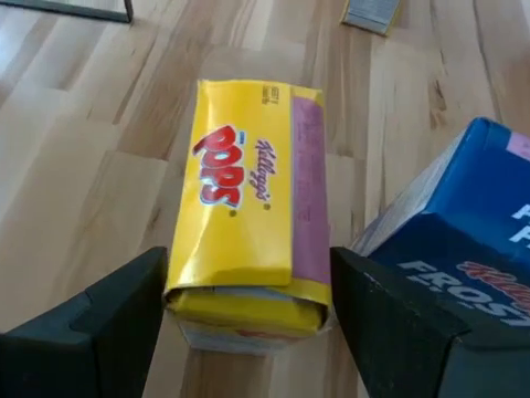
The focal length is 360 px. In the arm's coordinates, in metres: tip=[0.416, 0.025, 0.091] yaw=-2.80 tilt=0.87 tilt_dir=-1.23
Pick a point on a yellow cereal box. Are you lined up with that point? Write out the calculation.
Yellow cereal box: at (247, 285)
Where the gripper would land if lowered straight down: (253, 264)
Gap right in the image: about -0.003 m
Gap up in the image: about -0.014 m
Image right, in the arm's axes = (cos(yaw), sin(yaw)) = (cos(-2.80), sin(-2.80)) = (-0.942, -0.335)
Image up, in the arm's axes = (-sin(yaw), cos(yaw)) = (0.335, -0.942)
Move = gap right * image right + gap up * image up = -0.003 * (-0.942, -0.335) + (-0.014) * (0.335, -0.942) = (-0.002, 0.014) m
New position = tip + move = (0.416, 0.025) + (-0.002, 0.014) = (0.414, 0.039) m
Distance to move = sqrt((-0.002)^2 + 0.014^2) = 0.014 m
Lined up (within 0.02 m)? 0.014 < 0.02, so yes
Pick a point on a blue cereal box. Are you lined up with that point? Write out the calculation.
Blue cereal box: at (468, 236)
Where the gripper would land if lowered straight down: (253, 264)
Gap right in the image: about 0.055 m
Gap up in the image: about 0.000 m
Image right, in the arm's axes = (cos(yaw), sin(yaw)) = (cos(-2.80), sin(-2.80)) = (-0.942, -0.335)
Image up, in the arm's axes = (-sin(yaw), cos(yaw)) = (0.335, -0.942)
Move = gap right * image right + gap up * image up = 0.055 * (-0.942, -0.335) + 0.000 * (0.335, -0.942) = (-0.052, -0.018) m
New position = tip + move = (0.416, 0.025) + (-0.052, -0.018) = (0.364, 0.007) m
Distance to move = sqrt((-0.052)^2 + (-0.018)^2) = 0.055 m
Lined up (within 0.02 m)? 0.055 >= 0.02, so no
